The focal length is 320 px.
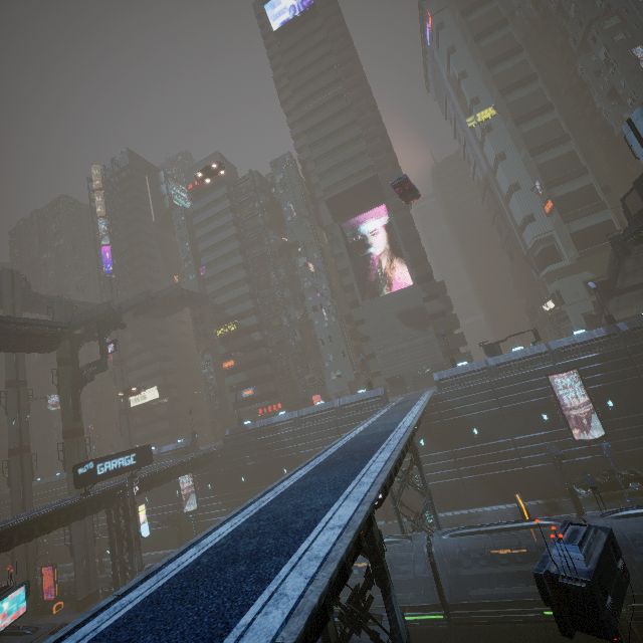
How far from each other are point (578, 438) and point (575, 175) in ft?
129

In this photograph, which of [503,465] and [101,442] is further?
[101,442]

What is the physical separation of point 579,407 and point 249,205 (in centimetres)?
5989

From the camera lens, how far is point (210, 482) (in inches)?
1780

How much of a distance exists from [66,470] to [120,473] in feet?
43.0

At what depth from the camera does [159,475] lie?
37.0m

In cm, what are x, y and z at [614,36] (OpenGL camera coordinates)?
(4284, 4167, -4703)

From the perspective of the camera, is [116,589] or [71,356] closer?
[116,589]

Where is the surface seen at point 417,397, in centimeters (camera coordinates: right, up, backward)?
(1064, -841, -3566)

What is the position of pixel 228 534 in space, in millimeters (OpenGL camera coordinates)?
(-2403, -5520, -8312)

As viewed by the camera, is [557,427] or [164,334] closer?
[557,427]

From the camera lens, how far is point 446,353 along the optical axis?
49281 millimetres

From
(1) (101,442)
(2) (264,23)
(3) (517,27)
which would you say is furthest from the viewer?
(1) (101,442)

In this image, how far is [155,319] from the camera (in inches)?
2495

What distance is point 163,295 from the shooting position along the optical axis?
173ft

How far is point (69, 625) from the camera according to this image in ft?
19.1

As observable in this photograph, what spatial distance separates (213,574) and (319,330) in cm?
4912

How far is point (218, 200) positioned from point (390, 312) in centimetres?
4078

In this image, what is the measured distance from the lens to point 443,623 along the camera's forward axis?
18.0 metres

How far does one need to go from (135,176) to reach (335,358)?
67.6m

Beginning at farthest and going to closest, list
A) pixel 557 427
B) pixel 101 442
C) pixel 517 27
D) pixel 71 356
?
pixel 101 442
pixel 517 27
pixel 71 356
pixel 557 427

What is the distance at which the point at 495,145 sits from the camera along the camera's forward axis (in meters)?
55.0

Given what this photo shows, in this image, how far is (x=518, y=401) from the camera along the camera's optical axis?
3272 cm
